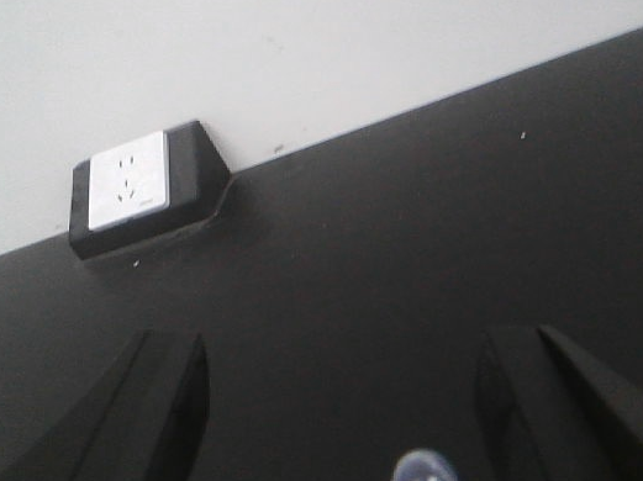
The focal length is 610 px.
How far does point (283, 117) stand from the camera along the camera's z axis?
23.47 inches

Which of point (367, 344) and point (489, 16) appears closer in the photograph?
point (367, 344)

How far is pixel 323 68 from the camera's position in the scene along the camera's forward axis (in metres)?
0.563

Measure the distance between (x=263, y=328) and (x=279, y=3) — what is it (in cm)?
30.2

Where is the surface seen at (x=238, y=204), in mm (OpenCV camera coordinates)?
(-76, -34, 562)

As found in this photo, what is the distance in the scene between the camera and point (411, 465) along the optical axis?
277 mm

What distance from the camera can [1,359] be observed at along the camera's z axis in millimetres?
510

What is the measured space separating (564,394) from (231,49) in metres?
0.522

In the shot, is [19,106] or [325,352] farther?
[19,106]

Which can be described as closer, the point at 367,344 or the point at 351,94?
the point at 367,344

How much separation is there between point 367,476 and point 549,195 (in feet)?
0.681

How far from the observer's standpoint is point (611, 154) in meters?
0.382

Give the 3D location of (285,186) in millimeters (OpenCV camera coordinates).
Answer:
(-33, -49, 552)

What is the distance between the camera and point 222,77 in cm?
57.6

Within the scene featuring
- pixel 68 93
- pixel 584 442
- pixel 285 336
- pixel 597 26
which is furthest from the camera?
pixel 68 93

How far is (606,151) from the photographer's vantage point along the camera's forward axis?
38.7 centimetres

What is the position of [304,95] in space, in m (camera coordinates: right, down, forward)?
(-0.017, -0.140, 0.581)

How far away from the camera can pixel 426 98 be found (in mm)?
569

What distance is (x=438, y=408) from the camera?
28.1cm

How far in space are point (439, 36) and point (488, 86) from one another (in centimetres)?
6.3

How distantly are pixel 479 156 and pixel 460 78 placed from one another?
0.444 ft

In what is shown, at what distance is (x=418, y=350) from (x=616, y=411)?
0.772 feet

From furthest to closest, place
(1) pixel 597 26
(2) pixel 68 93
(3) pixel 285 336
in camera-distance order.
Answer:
(2) pixel 68 93, (1) pixel 597 26, (3) pixel 285 336
